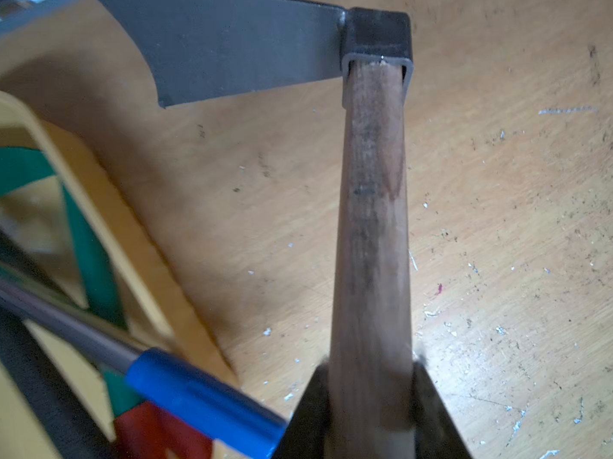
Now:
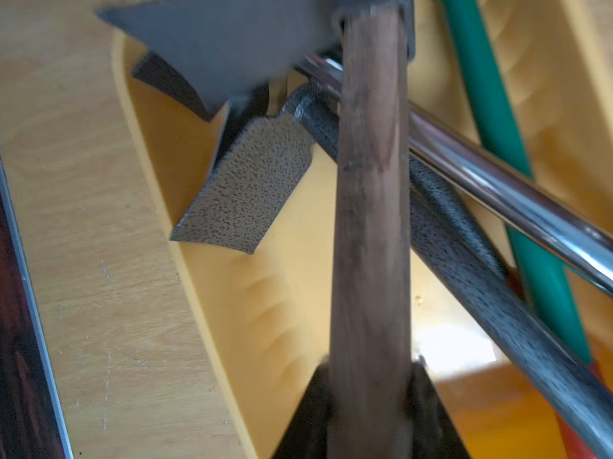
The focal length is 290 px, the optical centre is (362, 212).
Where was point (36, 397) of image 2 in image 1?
out of view
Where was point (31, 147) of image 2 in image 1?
out of view
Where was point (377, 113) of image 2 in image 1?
moved
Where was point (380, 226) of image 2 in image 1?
moved
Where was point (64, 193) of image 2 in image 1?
out of view
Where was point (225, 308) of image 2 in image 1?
out of view
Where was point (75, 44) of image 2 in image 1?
out of view
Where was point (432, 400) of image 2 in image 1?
on the gripper
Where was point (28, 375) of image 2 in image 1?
out of view
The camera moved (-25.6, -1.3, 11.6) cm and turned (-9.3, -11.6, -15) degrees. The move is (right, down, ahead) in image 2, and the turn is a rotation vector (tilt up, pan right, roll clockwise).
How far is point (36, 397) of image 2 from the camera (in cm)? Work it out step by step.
Match in image 1: out of view, so can't triangulate
Depth by eye ≈ 35.6 cm
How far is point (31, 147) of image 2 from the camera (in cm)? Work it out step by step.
Match in image 1: out of view, so can't triangulate
Depth by eye ≈ 28.3 cm
